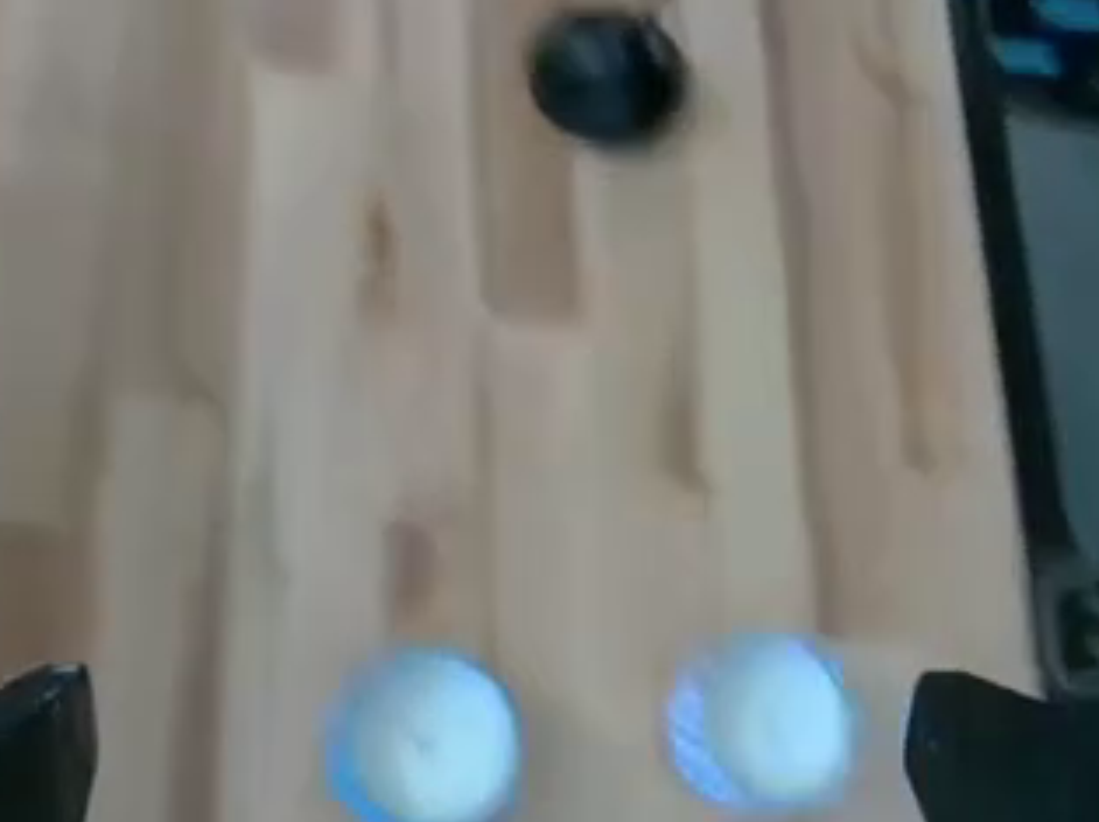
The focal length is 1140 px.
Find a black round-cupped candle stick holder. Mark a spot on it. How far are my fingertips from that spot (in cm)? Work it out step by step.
Where the fingertips would meet: at (507, 743), depth ≈ 11.0 cm
Black round-cupped candle stick holder: at (610, 75), depth ≈ 46.3 cm
Ahead = object depth − fingertip depth = 46.3 − 11.0 = 35.3 cm
Right of the fingertips ≈ 7.5 cm
Down from the fingertips ≈ -21.2 cm
Distance = √(ahead² + right² + down²) = √(35.3² + 7.5² + (-21.2)²) = 41.9 cm
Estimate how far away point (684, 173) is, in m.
0.477
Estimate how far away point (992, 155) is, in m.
0.511
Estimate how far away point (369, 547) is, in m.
0.411
